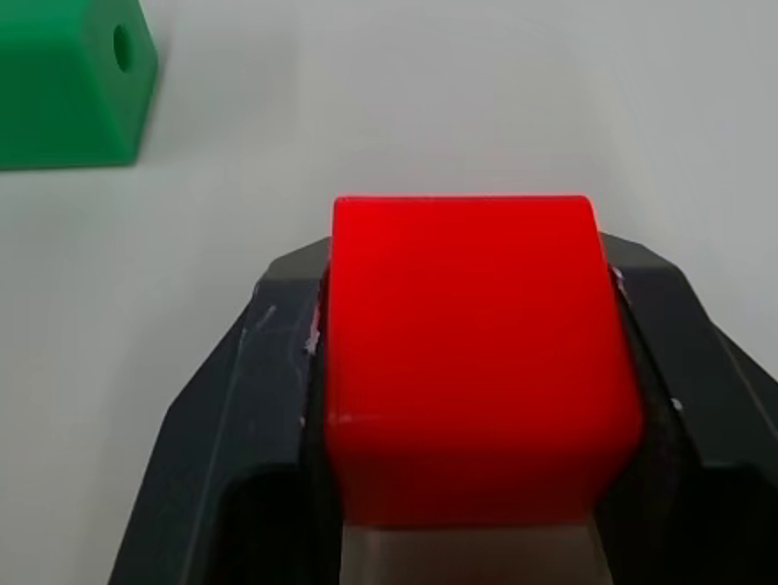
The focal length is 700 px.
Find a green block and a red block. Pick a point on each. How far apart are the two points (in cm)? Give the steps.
Green block: at (25, 52), depth: about 10.6 cm
Red block: at (475, 349), depth: about 6.5 cm
Offset in the image plane: about 7.3 cm
Depth offset = 10.6 - 6.5 = 4.1 cm
Total distance = sqrt(offset in the image plane^2 + depth offset^2) = sqrt(7.3^2 + 4.1^2) = 8.4 cm
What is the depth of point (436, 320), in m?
0.067
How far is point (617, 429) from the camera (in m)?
0.062
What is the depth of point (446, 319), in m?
0.067
